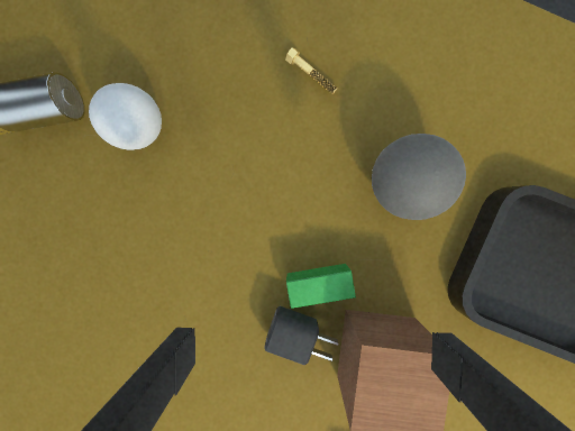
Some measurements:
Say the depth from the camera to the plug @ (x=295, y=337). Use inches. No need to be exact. About 8 in from the camera.
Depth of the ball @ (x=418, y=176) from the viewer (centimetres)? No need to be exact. 16 cm from the camera.
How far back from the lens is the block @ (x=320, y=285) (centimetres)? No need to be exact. 20 cm.
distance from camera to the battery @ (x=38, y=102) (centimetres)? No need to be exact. It's about 19 cm away.
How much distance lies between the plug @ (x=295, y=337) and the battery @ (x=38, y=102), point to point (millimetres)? The distance is about 238 mm.
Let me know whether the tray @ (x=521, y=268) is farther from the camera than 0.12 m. Yes.
